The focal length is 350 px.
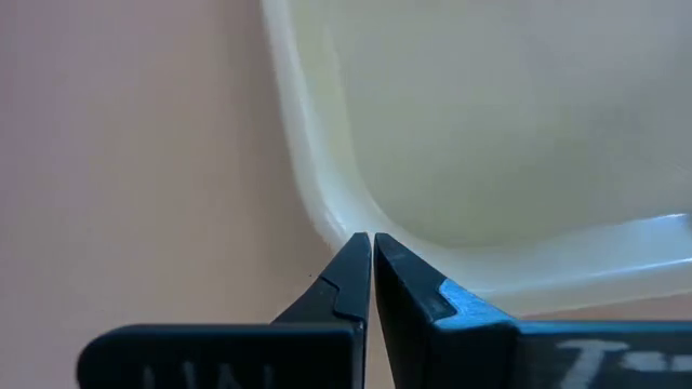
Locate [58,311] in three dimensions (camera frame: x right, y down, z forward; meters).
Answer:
(-0.148, 0.062, 0.180)

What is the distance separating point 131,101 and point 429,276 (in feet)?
0.554

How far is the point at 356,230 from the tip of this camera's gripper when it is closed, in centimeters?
3.5

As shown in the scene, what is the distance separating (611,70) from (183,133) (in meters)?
0.180

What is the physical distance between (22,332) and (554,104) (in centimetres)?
27.7

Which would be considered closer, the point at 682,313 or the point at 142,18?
the point at 682,313

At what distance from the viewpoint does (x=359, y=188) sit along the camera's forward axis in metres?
0.143

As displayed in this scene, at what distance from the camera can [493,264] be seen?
0.131 meters

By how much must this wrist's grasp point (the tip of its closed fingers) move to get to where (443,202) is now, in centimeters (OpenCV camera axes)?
(2.7, -1.4, 2.5)

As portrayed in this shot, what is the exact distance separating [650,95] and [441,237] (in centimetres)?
8.9

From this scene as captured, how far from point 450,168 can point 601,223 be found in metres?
0.056

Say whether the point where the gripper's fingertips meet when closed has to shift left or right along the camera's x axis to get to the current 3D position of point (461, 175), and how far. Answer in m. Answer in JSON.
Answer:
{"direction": "right", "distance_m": 0.034}

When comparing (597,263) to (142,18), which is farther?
(142,18)

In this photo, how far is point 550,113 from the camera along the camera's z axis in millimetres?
127

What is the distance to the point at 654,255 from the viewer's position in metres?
0.122

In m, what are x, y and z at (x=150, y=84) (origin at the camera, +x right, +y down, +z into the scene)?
(-0.095, -0.053, 0.171)

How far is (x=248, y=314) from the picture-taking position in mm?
156

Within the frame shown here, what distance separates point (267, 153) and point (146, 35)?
87mm

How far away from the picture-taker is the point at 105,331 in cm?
17.1

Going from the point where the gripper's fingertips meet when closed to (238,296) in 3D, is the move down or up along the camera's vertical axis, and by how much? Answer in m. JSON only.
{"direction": "down", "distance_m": 0.029}

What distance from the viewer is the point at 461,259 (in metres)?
0.134

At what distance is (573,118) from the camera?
126mm

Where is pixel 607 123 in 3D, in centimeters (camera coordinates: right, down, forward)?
(9.4, -2.4, 12.4)

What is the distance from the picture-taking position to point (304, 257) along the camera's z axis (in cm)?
15.2
